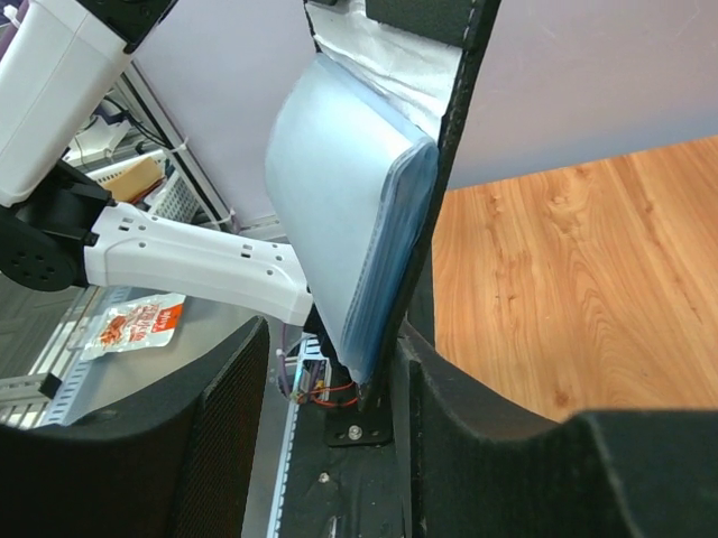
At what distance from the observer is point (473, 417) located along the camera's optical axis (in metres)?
0.074

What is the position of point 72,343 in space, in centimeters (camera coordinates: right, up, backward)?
(-44.8, -11.7, -74.0)

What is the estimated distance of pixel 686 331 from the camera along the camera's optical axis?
452mm

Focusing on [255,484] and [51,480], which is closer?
[51,480]

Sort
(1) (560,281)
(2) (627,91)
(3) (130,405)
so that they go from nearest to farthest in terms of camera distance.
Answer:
(3) (130,405)
(1) (560,281)
(2) (627,91)

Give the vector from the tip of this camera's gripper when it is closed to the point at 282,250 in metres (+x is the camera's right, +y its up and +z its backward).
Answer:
(-0.062, 0.036, -0.296)

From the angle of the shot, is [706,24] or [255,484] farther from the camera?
[706,24]

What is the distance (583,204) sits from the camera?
0.602m

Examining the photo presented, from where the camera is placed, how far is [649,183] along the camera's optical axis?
1.944 feet

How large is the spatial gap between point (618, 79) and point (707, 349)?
1.143ft

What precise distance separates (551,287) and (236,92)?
472 mm

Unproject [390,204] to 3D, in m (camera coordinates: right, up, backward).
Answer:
(0.007, 0.014, -0.103)

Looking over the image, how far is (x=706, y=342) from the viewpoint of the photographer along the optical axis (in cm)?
43.9

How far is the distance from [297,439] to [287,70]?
0.454 m

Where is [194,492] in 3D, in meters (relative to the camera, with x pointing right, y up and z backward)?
(-0.026, -0.035, -0.074)

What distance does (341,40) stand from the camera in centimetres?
13.2

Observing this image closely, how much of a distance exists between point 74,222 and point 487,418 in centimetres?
40.2

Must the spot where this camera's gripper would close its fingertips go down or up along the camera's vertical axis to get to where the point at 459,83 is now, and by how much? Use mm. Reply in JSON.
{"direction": "up", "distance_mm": 54}

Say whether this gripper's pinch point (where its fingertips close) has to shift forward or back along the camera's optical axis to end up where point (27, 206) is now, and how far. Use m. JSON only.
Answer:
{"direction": "forward", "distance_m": 0.216}

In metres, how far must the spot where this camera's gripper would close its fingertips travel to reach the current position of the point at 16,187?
0.317

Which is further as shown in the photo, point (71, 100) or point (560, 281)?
point (560, 281)

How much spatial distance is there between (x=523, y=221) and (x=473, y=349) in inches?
7.90

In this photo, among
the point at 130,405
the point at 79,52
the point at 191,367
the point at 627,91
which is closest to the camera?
the point at 130,405

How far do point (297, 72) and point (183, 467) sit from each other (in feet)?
2.046

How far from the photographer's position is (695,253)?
1.657 feet

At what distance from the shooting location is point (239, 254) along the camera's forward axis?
42.0 cm

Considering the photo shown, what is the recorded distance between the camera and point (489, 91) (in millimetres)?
623
